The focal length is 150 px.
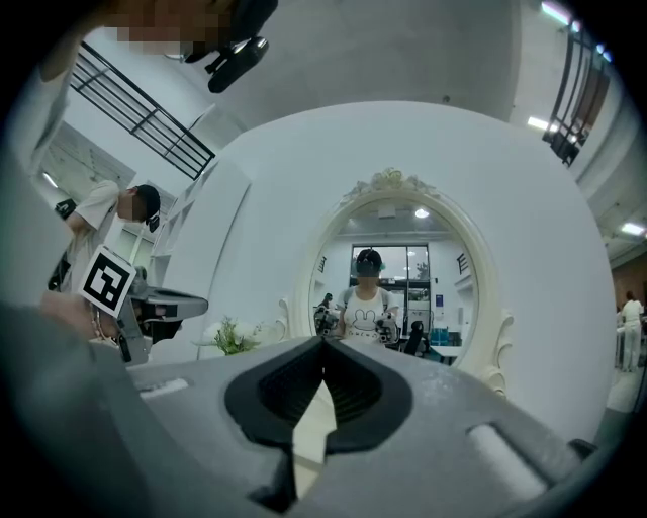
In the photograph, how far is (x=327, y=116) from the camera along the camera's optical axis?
944 mm

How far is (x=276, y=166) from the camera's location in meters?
0.89

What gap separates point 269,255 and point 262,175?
0.66 metres

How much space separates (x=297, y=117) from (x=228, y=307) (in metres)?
1.76

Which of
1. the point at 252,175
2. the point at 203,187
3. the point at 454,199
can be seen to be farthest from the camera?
the point at 252,175

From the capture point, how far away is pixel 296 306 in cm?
41.4

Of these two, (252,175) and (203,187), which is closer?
(203,187)

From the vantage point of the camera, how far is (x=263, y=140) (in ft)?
4.31

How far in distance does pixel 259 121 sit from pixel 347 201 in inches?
179.63

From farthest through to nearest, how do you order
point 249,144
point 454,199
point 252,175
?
point 249,144 > point 252,175 > point 454,199

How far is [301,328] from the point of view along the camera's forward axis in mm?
386

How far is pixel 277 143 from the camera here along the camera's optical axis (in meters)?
1.09

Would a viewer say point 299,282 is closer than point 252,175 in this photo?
Yes

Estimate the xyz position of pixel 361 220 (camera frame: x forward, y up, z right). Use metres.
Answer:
(0.489, 0.127, 0.122)

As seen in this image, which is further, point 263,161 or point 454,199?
point 263,161

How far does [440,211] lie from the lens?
0.36m

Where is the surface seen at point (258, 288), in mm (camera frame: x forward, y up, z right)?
(568, -120, -261)

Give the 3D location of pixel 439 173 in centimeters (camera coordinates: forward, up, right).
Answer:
(41.7, 29.7, 40.1)

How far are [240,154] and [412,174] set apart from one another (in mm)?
1940

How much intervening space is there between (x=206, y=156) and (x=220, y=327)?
146.67 inches

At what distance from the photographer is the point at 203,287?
2.188ft

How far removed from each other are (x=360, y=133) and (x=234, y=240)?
91.0 cm

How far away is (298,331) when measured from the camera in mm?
384
